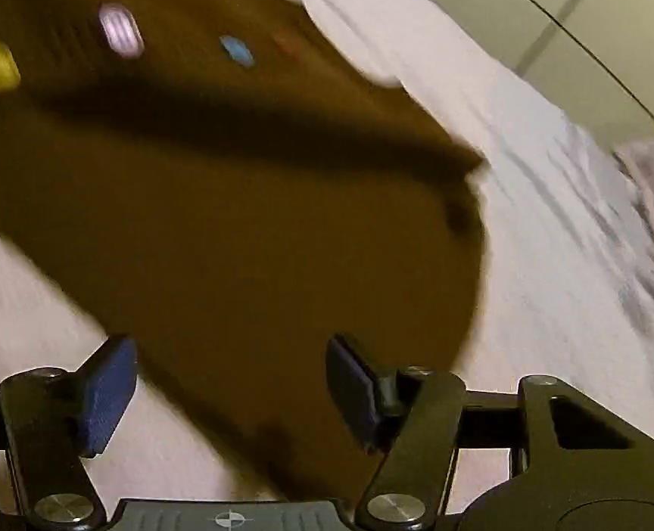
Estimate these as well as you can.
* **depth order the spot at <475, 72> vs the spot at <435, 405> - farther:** spot at <475, 72>
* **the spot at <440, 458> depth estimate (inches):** 3
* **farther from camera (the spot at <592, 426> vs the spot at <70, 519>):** spot at <592, 426>
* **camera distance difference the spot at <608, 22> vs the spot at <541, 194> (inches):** 54
